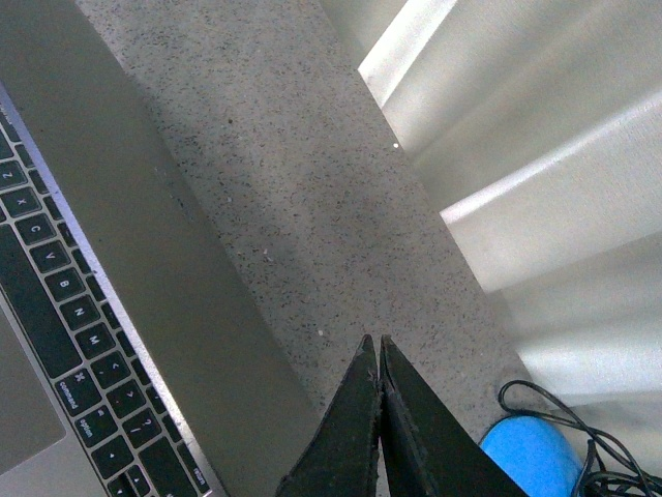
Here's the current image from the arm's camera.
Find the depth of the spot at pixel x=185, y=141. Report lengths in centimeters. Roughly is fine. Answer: Looks like 31 cm.
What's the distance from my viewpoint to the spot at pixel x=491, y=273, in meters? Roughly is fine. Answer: The depth is 0.39 m.
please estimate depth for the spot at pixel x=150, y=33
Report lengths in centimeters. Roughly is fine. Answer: Roughly 33 cm from the viewpoint.
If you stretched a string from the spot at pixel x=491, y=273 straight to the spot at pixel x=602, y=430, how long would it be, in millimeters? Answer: Close to 167 mm.
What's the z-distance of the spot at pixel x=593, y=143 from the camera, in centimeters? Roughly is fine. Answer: It's 27 cm away.
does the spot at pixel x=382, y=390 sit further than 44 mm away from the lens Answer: Yes.
